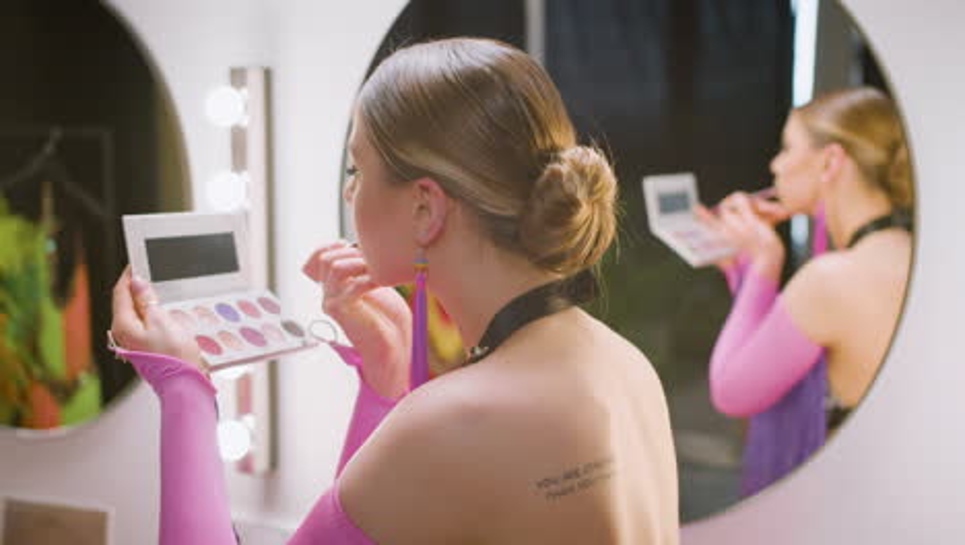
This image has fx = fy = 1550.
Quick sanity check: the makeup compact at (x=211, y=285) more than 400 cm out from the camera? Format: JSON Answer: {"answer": false}
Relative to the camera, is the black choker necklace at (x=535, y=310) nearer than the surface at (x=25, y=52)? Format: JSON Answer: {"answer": true}
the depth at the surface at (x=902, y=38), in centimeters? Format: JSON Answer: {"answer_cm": 160.3}
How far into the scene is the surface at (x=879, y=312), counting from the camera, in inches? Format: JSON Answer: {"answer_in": 63.1}
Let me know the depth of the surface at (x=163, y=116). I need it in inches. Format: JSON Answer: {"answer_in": 79.5}
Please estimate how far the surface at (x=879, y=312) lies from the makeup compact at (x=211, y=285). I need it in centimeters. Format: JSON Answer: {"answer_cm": 68.1}
